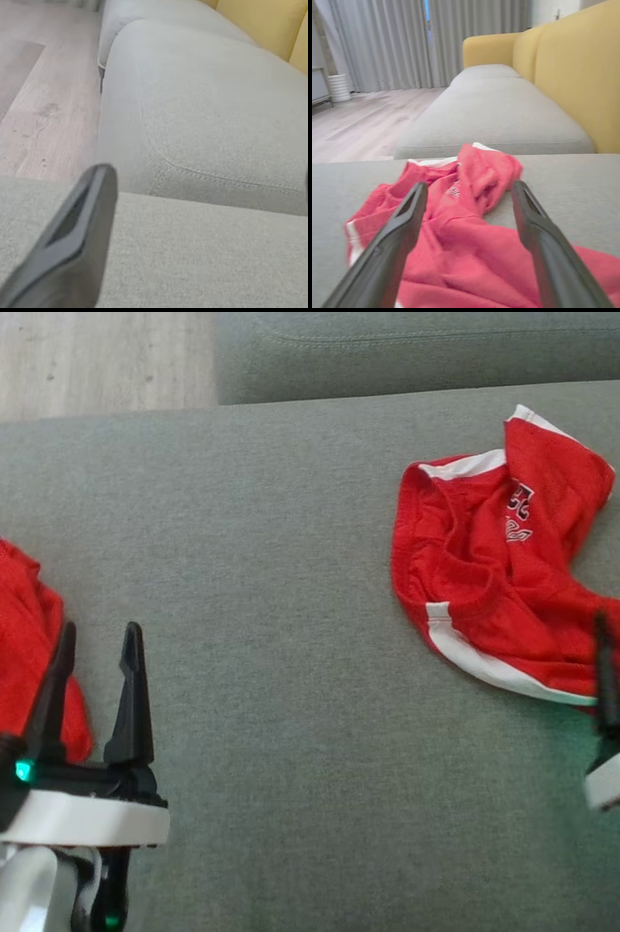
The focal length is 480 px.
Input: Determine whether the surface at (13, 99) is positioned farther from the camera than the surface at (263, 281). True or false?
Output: true
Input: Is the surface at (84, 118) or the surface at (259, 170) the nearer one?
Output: the surface at (259, 170)
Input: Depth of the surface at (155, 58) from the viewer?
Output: approx. 104.2 cm
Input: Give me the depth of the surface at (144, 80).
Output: approx. 91.5 cm
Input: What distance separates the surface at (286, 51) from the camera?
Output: approx. 169.0 cm
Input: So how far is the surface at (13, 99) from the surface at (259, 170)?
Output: approx. 112.1 cm
